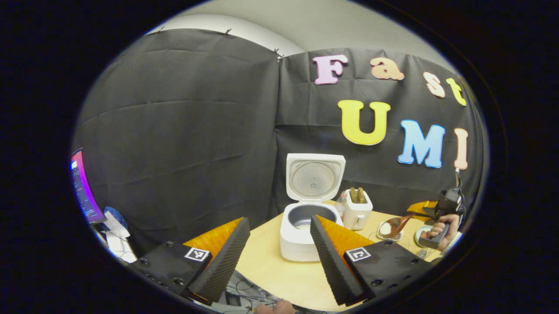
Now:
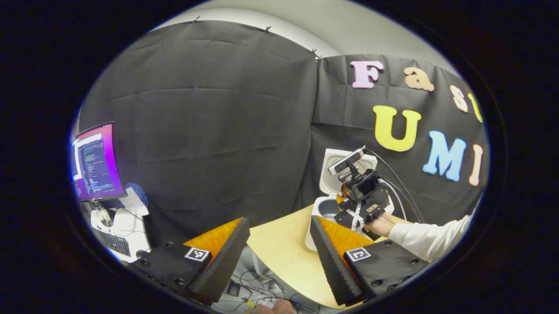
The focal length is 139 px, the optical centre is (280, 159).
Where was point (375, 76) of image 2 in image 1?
[339, 71]
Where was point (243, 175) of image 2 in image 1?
[210, 189]
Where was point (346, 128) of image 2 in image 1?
[311, 128]
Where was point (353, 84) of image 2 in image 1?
[316, 81]
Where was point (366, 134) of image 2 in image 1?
[332, 131]
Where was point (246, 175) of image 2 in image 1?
[212, 189]
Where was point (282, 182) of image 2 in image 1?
[252, 190]
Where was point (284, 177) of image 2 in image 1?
[253, 185]
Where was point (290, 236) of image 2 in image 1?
[266, 247]
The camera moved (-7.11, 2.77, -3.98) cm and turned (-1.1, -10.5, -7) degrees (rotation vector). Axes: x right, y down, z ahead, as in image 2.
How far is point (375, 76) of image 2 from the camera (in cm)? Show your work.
In image 1: (339, 71)
Lens distortion: too large to triangulate
Estimated depth ≈ 72.8 cm
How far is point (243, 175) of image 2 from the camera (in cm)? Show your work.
In image 1: (210, 189)
Lens distortion: too large to triangulate
Estimated depth ≈ 89.9 cm
